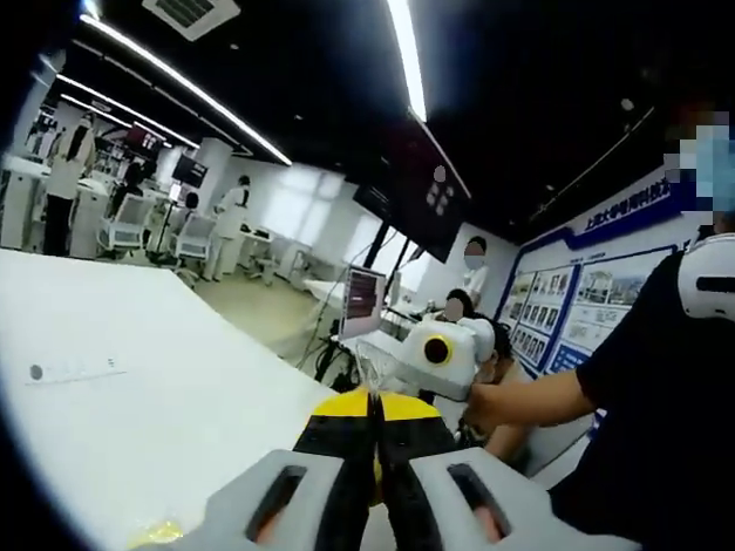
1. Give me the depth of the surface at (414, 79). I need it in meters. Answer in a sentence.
Relative to the camera, the surface at (414, 79) sits at a depth of 1.41 metres.
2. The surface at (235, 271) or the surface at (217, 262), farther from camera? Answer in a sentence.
Of the pair the surface at (235, 271) and the surface at (217, 262), the one farther out is the surface at (235, 271).
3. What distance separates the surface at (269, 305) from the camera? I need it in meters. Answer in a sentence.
The distance from the camera to the surface at (269, 305) comes out to 3.31 metres.
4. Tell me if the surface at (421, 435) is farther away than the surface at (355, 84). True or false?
False.
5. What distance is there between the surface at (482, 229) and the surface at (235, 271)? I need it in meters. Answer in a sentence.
The Euclidean distance from the surface at (482, 229) to the surface at (235, 271) measures 4.64 metres.
